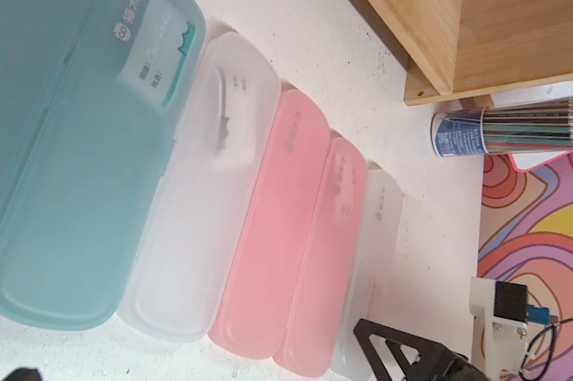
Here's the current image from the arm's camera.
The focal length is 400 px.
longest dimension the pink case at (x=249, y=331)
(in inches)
8.5
